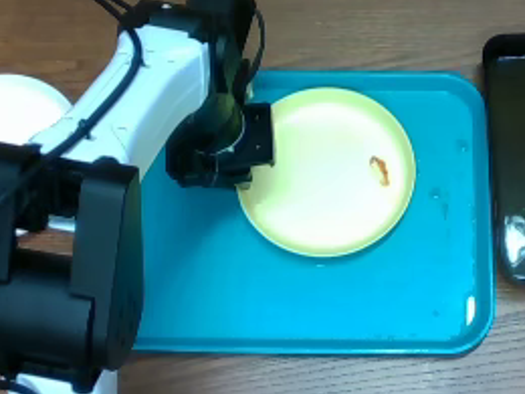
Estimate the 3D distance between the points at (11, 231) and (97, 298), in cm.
6.1
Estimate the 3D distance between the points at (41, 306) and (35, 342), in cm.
2.3
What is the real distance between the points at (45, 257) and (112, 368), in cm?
7.6
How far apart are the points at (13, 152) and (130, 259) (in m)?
0.09
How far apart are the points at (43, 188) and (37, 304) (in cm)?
6.9
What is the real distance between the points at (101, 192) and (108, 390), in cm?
16.7
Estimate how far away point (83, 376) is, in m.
0.54
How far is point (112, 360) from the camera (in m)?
0.53
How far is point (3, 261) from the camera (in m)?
0.52
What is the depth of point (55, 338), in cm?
52.3
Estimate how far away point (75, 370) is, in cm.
53.6
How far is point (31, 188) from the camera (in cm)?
54.7
